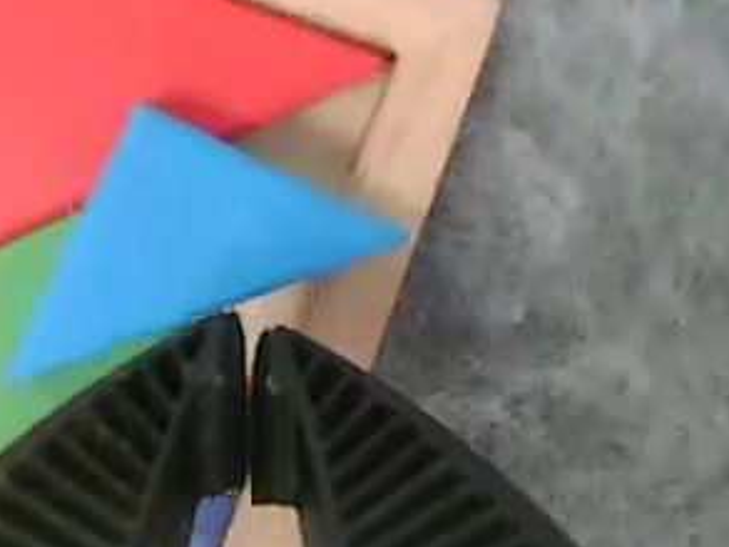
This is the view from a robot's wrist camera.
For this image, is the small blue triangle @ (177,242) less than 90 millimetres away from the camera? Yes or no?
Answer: no
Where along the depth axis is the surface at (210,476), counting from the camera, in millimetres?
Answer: 116 millimetres
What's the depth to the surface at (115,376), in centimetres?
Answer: 11.3 centimetres
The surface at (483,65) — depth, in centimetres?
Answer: 14.6 centimetres
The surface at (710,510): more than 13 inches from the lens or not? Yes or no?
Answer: no
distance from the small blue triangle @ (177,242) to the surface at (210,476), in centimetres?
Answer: 2.7 centimetres
